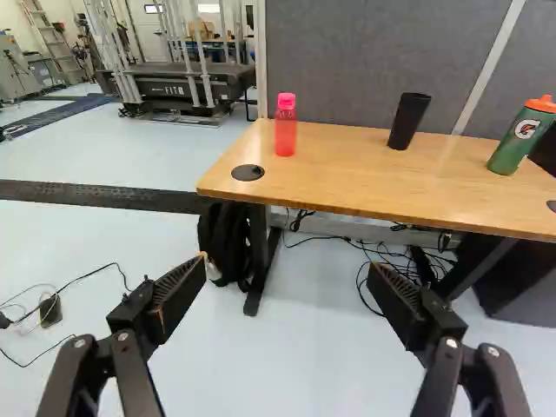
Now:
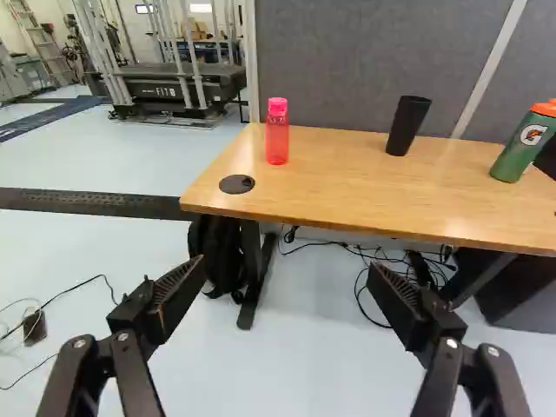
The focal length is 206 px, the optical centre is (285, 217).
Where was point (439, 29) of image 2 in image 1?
[440, 30]
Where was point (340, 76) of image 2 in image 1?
[346, 75]
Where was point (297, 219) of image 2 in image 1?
[304, 203]
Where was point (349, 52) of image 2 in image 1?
[354, 51]
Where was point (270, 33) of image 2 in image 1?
[279, 33]
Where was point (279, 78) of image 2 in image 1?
[287, 76]
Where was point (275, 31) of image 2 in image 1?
[284, 31]
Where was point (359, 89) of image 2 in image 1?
[363, 86]
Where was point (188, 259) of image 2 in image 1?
[193, 253]
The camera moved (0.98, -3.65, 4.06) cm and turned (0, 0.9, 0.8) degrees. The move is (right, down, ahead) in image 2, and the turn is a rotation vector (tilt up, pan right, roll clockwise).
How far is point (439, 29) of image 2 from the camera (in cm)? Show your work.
Same point in image 1: (440, 30)
Lens distortion: too large to triangulate
Depth by eye ≈ 66.2 cm
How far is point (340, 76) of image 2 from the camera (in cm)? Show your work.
Same point in image 1: (346, 75)
Lens distortion: small
Without the rotation = (346, 75) rotated by (0, -0.9, -0.8) degrees = (341, 75)
Disparity in x = 341 − 340 = 1 px, too small to triangulate
Depth by eye ≈ 78.1 cm
